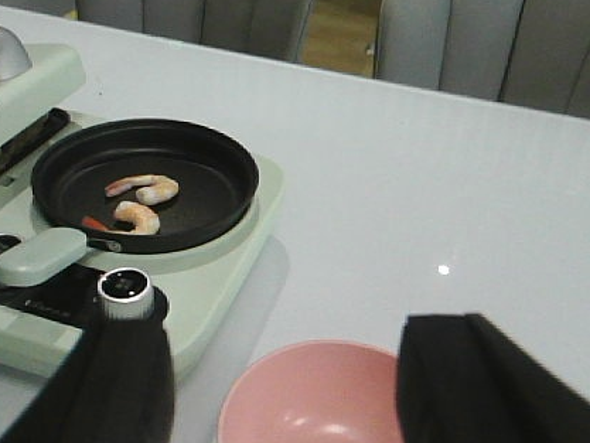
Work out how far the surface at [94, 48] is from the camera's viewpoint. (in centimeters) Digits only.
88.4

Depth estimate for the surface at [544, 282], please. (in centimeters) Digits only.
58.1

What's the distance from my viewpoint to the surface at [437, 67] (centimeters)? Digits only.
125.1

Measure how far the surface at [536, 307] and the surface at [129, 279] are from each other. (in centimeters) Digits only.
32.0

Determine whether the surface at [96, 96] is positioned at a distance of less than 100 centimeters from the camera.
Yes

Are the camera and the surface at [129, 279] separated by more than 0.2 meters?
Yes

